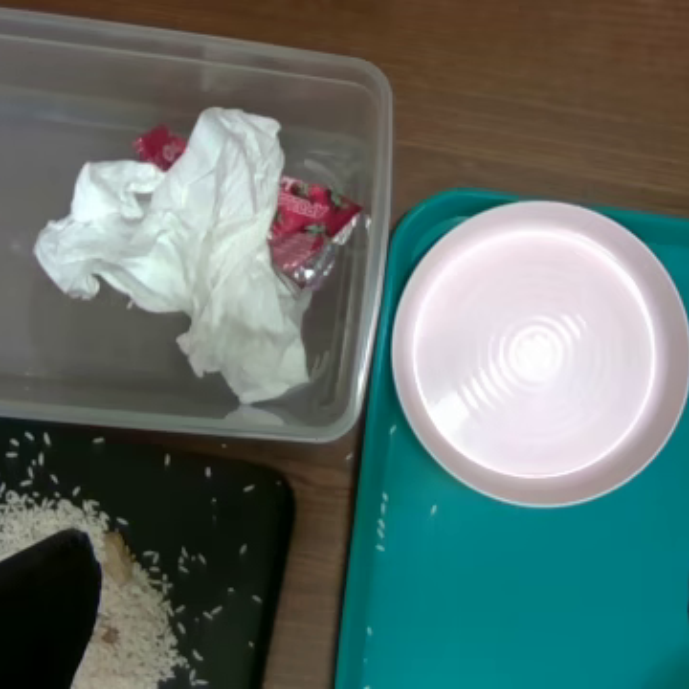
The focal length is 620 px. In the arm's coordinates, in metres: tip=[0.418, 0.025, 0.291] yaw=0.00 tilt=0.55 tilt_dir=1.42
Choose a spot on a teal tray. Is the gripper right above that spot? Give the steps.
Teal tray: pixel (508, 596)
Spot straight below the gripper: (352, 439)
Error right in the picture ~ 0.099 m
Error up in the picture ~ -0.097 m
Picture right, in the arm's axes = (cos(yaw), sin(yaw)) = (cos(0.00), sin(0.00)) = (1.000, 0.000)
Picture up, in the arm's axes = (-sin(yaw), cos(yaw)) = (0.000, 1.000)
Move = error right * picture right + error up * picture up = 0.099 * (1.000, 0.000) + (-0.097) * (0.000, 1.000) = (0.099, -0.097) m
New position = tip + move = (0.418, 0.025) + (0.099, -0.097) = (0.517, -0.072) m
Length of the move = sqrt(0.099**2 + (-0.097)**2) = 0.139 m
Lined up (within 0.02 m)? 0.139 >= 0.02, so no
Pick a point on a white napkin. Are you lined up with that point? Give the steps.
White napkin: pixel (163, 230)
Spot straight below the gripper: (352, 439)
Error right in the picture ~ -0.108 m
Error up in the picture ~ 0.117 m
Picture right, in the arm's axes = (cos(yaw), sin(yaw)) = (cos(0.00), sin(0.00)) = (1.000, 0.000)
Picture up, in the arm's axes = (-sin(yaw), cos(yaw)) = (0.000, 1.000)
Move = error right * picture right + error up * picture up = -0.108 * (1.000, 0.000) + 0.117 * (0.000, 1.000) = (-0.108, 0.117) m
New position = tip + move = (0.418, 0.025) + (-0.108, 0.117) = (0.310, 0.142) m
Length of the move = sqrt((-0.108)**2 + 0.117**2) = 0.159 m
Lined up (within 0.02 m)? 0.159 >= 0.02, so no
